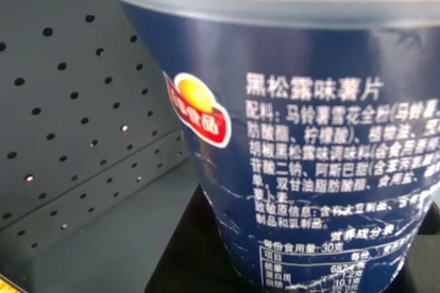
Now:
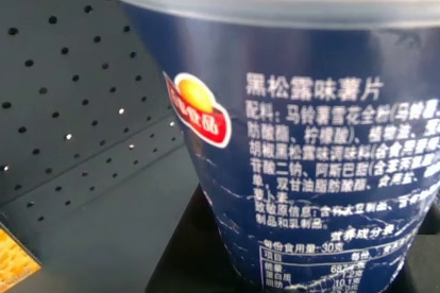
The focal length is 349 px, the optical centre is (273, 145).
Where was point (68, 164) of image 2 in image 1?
[65, 187]
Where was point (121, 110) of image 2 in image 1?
[125, 127]
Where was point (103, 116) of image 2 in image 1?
[104, 134]
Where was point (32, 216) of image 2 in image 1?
[24, 243]
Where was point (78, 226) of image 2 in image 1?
[75, 252]
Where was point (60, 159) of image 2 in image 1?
[55, 183]
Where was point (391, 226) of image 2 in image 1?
on the gripper
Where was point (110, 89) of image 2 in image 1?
[112, 105]
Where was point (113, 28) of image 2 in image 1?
[118, 38]
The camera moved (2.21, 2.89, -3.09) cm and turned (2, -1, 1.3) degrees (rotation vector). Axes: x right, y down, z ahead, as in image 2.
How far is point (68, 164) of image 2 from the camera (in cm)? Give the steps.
In image 1: (65, 187)
Lens distortion: small
Corrected for the turn = (65, 187) rotated by (-2, 1, -1.3) degrees = (73, 204)
Disparity in y = 204 - 164 = 40 px
Pixels from centre = 204 - 145 = 59 px
Depth = (focal length · move down - pixels from centre · move ahead) / disparity = (349 · 2.89 - 59 · (-3.09)) / 40 = (1008.61 - (-182.31)) / 40 = 1190.92 / 40 = 29.8 cm
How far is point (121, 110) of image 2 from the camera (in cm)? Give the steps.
In image 1: (125, 127)
Lens distortion: small
Corrected for the turn = (125, 127) rotated by (-2, 1, -1.3) degrees = (132, 143)
Disparity in y = 143 - 110 = 33 px
Pixels from centre = 143 - 145 = -2 px
Depth = (focal length · move down - pixels from centre · move ahead) / disparity = (349 · 2.89 - (-2) · (-3.09)) / 33 = (1008.61 - 6.18) / 33 = 1002.43 / 33 = 30.4 cm
